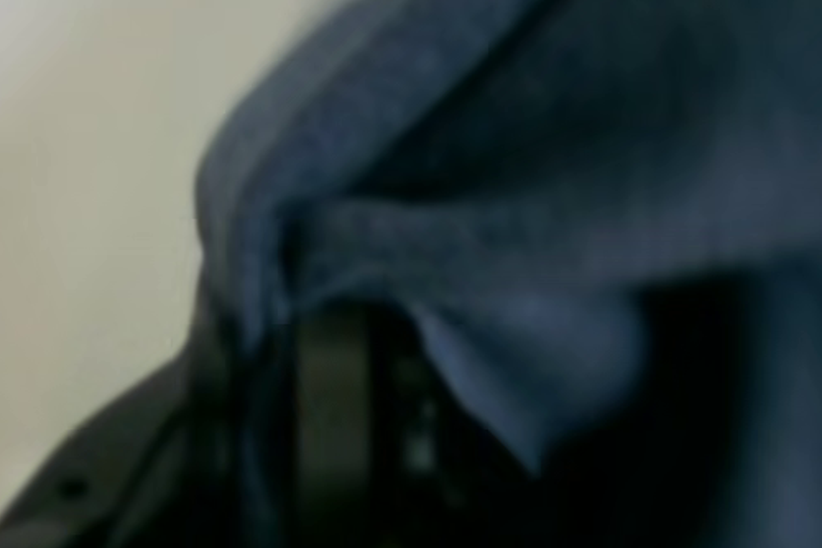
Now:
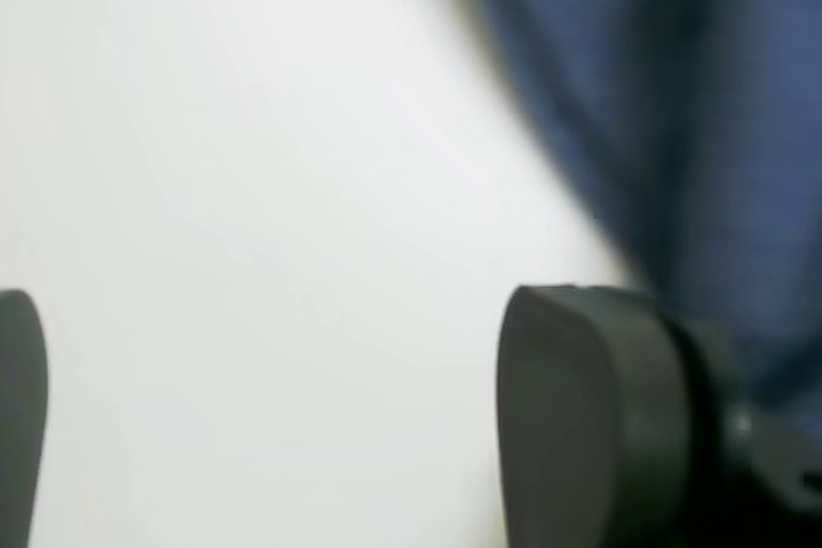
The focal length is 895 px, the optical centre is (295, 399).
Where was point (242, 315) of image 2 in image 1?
out of view
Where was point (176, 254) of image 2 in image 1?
out of view
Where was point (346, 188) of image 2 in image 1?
out of view
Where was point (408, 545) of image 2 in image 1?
out of view
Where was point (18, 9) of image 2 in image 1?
out of view
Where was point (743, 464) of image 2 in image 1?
on the gripper
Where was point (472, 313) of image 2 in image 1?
out of view
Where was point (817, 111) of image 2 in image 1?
out of view
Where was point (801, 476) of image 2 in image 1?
on the gripper
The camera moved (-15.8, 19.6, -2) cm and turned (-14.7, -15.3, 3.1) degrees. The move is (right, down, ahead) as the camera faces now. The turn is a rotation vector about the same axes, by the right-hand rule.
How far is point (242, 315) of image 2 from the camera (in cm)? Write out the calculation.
In image 1: out of view, so can't triangulate
Estimated depth ~ 32.4 cm
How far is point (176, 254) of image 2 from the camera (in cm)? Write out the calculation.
In image 1: out of view, so can't triangulate
Estimated depth ~ 33.7 cm
